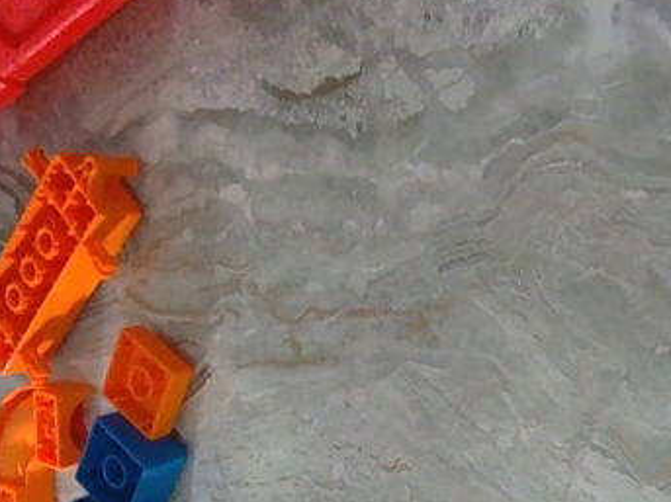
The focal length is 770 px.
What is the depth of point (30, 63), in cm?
26.3
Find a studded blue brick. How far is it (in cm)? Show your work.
Location: (130, 473)
Edges: (83, 457), (173, 490)
Size in the image = √((173 - 83)² + (490 - 457)²) = 96 px
True size ≈ 3.7 cm
Depth = focal length × true size / size in the image = 770 × 3.7 / 96 = 29.7 cm
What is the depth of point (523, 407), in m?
0.22
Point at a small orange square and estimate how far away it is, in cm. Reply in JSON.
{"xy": [151, 376], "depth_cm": 28.6}
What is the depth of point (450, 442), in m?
0.24
